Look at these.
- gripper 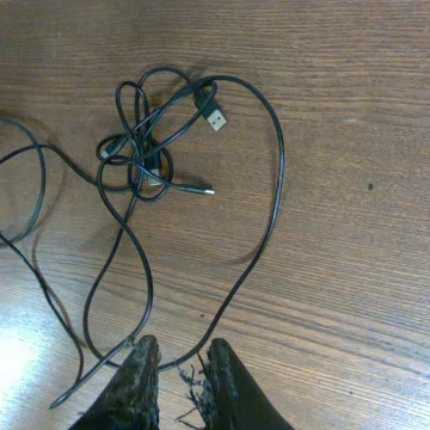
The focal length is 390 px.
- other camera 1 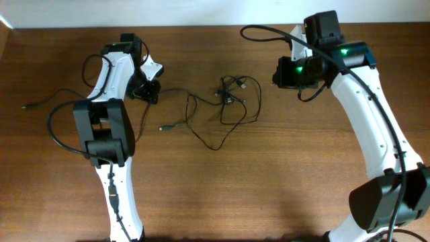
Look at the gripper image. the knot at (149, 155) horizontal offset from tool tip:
Left 0.033 m.
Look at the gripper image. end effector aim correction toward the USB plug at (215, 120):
Right 0.021 m, up 0.012 m.
